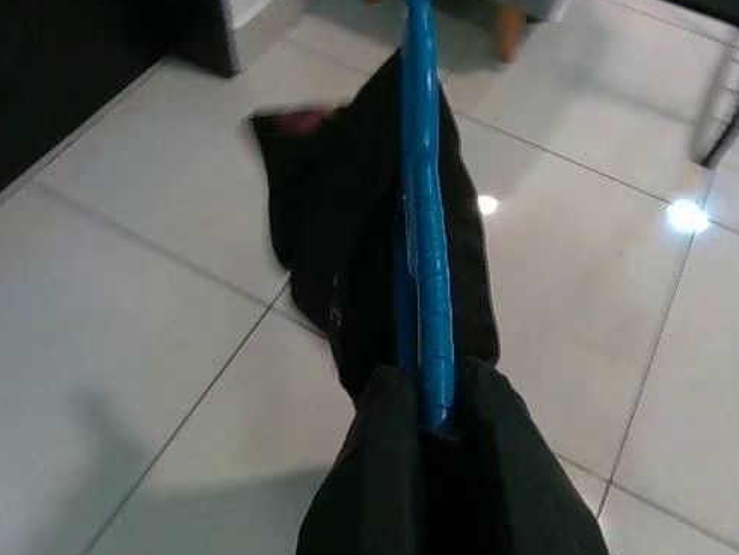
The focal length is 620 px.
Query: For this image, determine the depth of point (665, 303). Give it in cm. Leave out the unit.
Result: 94.8
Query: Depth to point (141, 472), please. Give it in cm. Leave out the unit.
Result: 72.9
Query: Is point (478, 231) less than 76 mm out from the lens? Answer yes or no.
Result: No.
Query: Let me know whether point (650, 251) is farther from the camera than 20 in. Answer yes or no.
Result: Yes.
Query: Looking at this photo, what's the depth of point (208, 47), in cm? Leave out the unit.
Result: 107.9
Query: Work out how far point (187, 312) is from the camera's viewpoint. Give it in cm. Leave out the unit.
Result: 85.6
